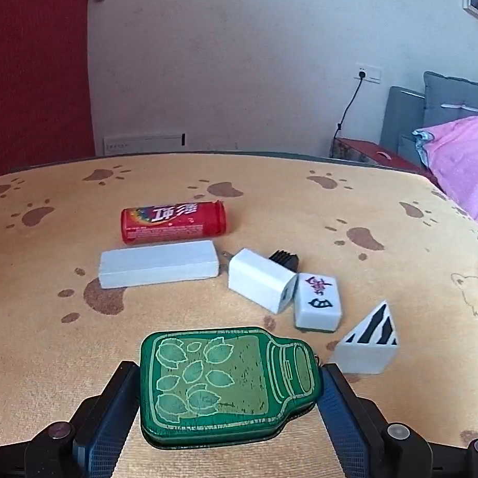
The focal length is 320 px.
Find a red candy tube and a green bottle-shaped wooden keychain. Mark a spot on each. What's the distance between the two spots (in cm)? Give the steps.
Red candy tube: at (179, 220), depth ≈ 26.3 cm
Green bottle-shaped wooden keychain: at (210, 386), depth ≈ 10.4 cm
Offset in the image plane ≈ 9.4 cm
Depth offset = 26.3 − 10.4 = 15.9 cm
Total distance = √(offset in the image plane² + depth offset²) = √(9.4² + 15.9²) = 18.5 cm
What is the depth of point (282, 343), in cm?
11.7
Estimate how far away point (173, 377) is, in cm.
10.5
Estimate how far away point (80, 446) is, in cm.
6.9
